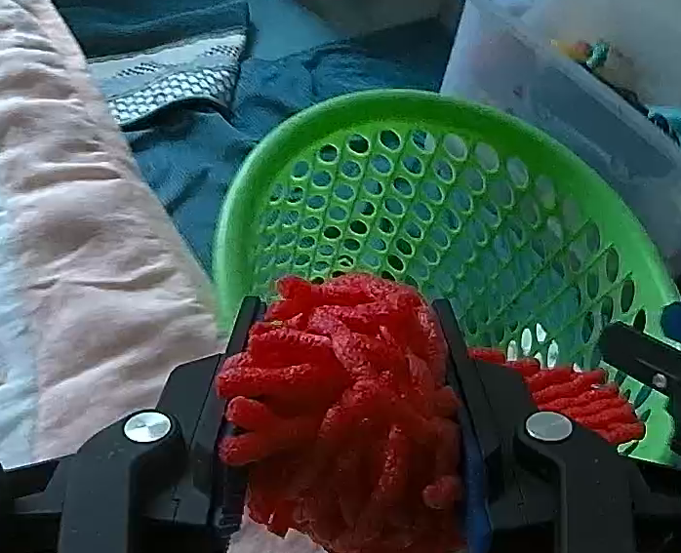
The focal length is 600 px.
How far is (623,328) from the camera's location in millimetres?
231

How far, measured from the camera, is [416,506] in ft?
0.28

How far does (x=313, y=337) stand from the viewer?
93 millimetres

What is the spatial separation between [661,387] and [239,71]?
28.67 inches

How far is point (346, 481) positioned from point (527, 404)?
3.0 centimetres

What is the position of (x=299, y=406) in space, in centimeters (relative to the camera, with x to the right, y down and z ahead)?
(-0.6, 1.9, 8.6)

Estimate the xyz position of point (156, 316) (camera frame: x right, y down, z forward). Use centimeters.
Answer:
(-7.6, 1.8, 24.3)

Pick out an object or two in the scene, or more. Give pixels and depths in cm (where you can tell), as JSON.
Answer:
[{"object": "red shaggy cloth", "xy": [342, 419], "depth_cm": 8.2}, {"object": "green mesh basket", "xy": [440, 205]}]

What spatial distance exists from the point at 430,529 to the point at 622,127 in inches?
22.84

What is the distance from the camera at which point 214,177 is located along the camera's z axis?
2.253 feet

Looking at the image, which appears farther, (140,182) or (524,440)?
(140,182)

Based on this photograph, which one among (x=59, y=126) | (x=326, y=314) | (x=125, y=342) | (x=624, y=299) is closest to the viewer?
(x=326, y=314)

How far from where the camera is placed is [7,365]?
218 millimetres

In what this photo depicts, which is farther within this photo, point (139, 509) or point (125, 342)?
point (125, 342)

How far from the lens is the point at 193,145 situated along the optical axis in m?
0.70

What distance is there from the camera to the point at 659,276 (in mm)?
338

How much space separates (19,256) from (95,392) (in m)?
0.07

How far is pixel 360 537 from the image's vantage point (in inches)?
3.39
